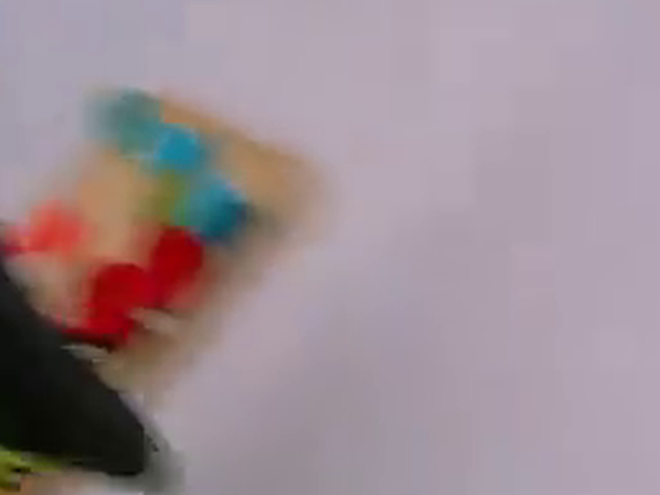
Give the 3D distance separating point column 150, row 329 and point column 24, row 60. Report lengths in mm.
The Euclidean distance from point column 150, row 329 to point column 24, row 60 measures 401 millimeters.
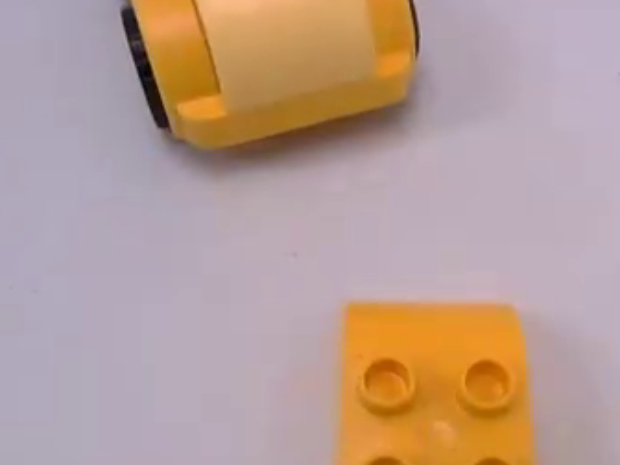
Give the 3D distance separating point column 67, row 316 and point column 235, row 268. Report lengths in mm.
The Euclidean distance from point column 67, row 316 to point column 235, row 268 measures 34 millimeters.
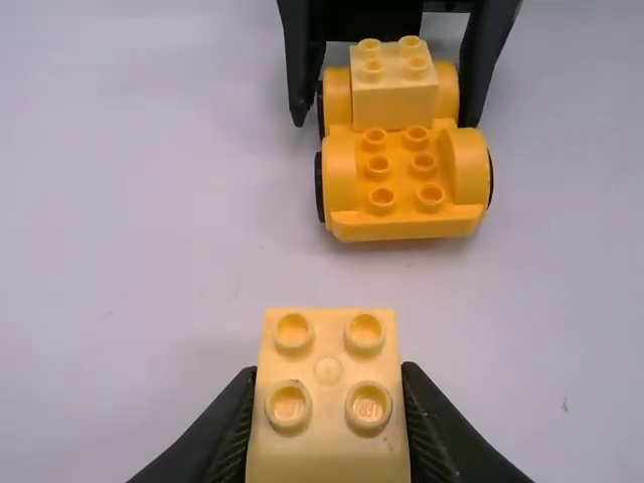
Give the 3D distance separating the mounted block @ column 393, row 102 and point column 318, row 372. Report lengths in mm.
The Euclidean distance from the mounted block @ column 393, row 102 to point column 318, row 372 measures 102 millimeters.
